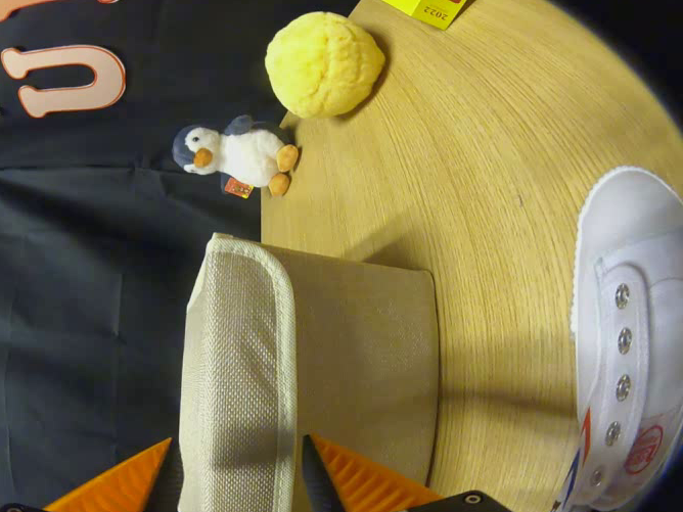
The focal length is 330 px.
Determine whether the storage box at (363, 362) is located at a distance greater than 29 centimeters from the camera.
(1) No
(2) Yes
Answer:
1
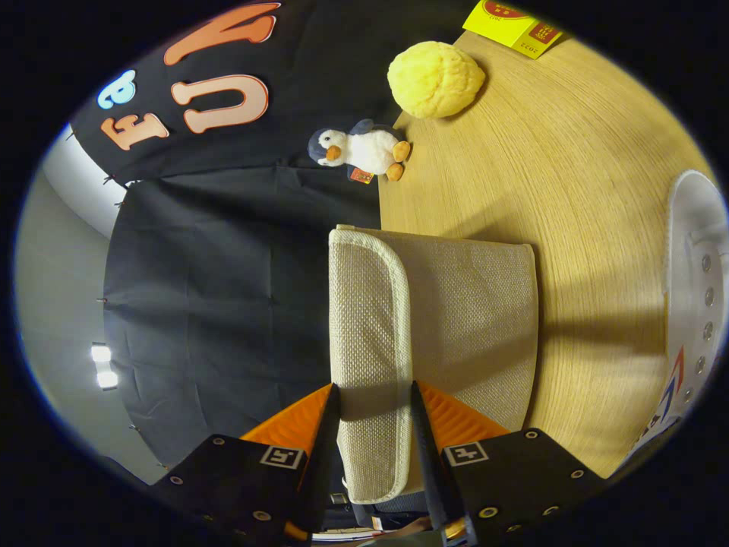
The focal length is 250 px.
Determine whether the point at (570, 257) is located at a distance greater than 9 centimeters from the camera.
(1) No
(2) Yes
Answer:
2
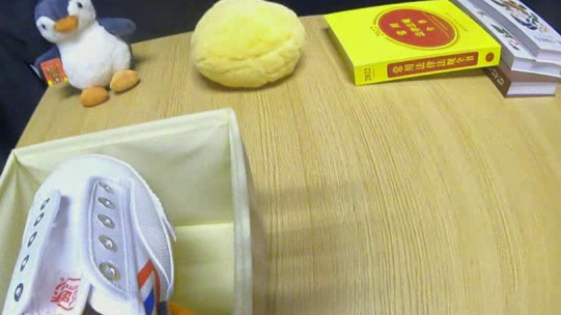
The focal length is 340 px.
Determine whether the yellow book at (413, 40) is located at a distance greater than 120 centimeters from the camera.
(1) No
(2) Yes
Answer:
1
